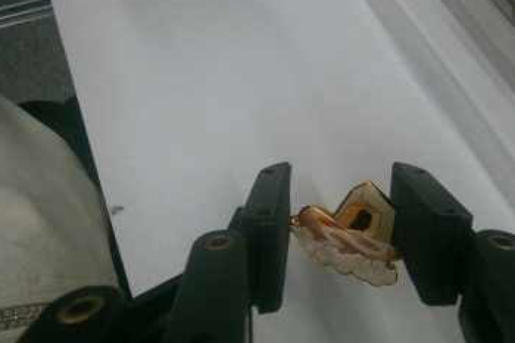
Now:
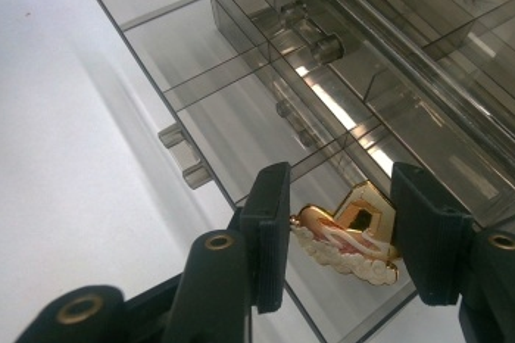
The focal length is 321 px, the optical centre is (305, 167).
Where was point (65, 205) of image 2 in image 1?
[313, 54]
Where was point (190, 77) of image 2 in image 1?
out of view
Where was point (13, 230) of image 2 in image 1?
[266, 70]
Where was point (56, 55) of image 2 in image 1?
out of view
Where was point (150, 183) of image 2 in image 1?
[398, 47]
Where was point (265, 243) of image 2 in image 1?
on the gripper
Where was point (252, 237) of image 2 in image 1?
on the gripper
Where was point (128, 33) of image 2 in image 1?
out of view
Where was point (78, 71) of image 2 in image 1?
out of view
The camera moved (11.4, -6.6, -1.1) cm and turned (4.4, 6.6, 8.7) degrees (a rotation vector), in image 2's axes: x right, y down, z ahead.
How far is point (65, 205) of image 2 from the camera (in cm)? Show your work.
Match in image 1: (313, 54)
Lens distortion: small
With the camera's turn undone = (313, 54) rotated by (-4.4, -6.6, -8.7) degrees = (261, 83)
Parallax in x = 261 − 65 = 196 px
Pixels from centre = 261 − 305 = -44 px
Depth = (focal length × move right − pixels from centre × move ahead) / parallax = (321 × 11.4 − (-44) × (-1.1)) / 196 = (3659.4 − 48.4) / 196 = 3611 / 196 = 18.4 cm
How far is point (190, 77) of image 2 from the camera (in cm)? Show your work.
Match in image 1: out of view, so can't triangulate
Depth by eye ≈ 23.0 cm
